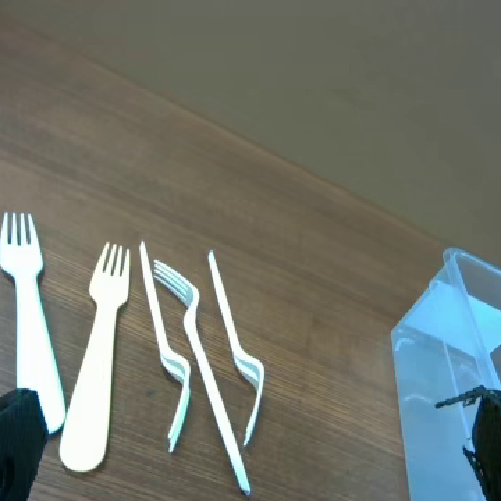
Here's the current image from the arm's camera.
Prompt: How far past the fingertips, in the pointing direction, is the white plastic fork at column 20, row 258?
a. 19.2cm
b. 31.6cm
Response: a.

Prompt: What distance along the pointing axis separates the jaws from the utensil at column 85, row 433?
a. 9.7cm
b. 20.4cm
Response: a.

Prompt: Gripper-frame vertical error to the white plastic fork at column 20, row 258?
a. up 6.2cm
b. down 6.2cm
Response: b.

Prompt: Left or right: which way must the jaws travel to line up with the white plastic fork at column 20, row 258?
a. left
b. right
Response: a.

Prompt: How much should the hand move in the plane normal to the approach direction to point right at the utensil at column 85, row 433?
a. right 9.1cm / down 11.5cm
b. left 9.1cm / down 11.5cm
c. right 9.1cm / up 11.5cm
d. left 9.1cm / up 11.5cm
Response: b.

